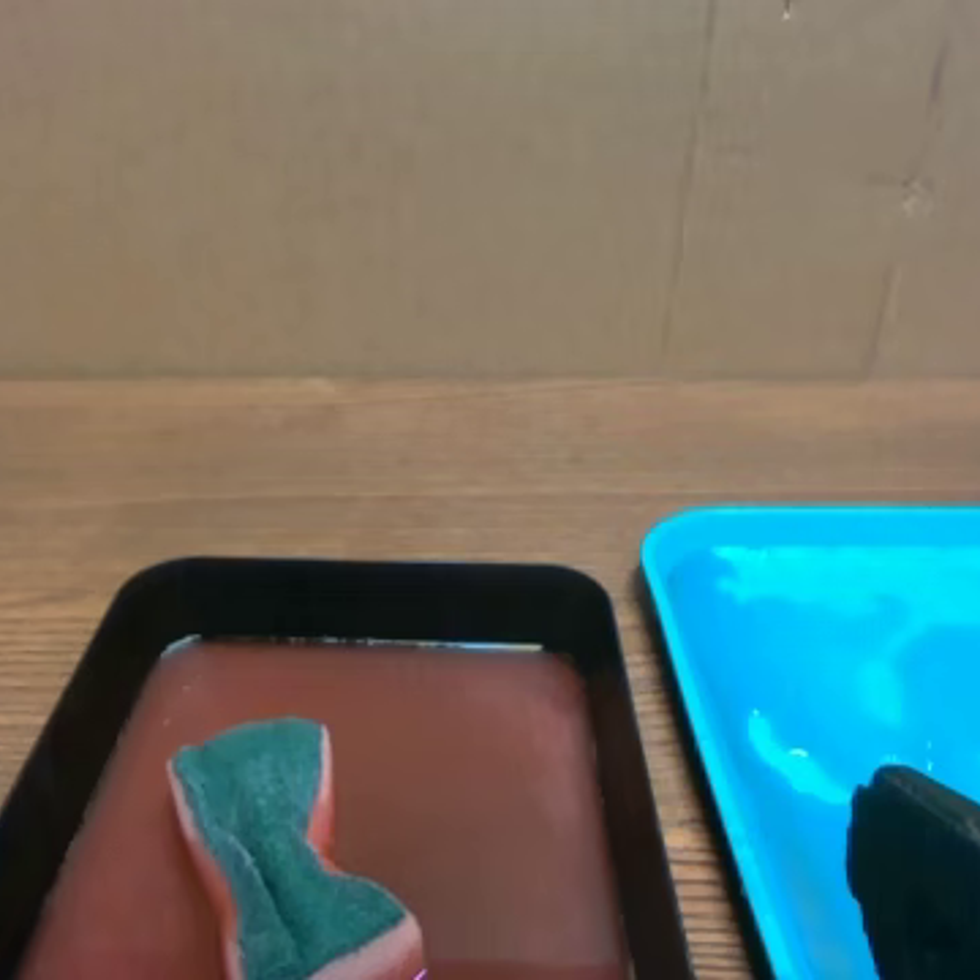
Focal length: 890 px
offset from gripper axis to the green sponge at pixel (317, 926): 1.1 in to the left, then 5.1 in down
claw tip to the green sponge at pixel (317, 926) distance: 6.2 in
